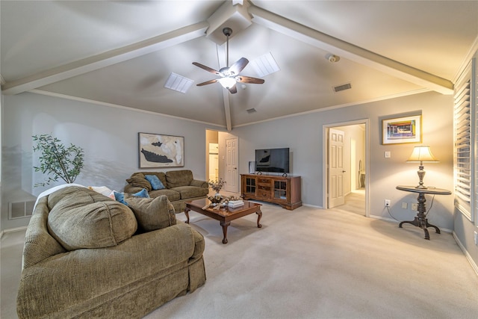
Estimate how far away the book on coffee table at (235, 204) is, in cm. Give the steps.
Opposite edges: (226, 205), (244, 203)
Actual size ~ 28.9 cm
Apparent size = sqrt((244 - 226)**2 + (205 - 203)**2) = 18 px
Focal length ~ 190 px
Depth = focal length * actual size / apparent size = 190 * 28.9 / 18 = 305.1 cm
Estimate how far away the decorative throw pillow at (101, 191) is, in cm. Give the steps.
Opposite edges: (88, 186), (109, 196)
Actual size ~ 33.2 cm
Apparent size = sqrt((109 - 88)**2 + (196 - 186)**2) = 23 px
Depth = focal length * actual size / apparent size = 190 * 33.2 / 23 = 274.3 cm
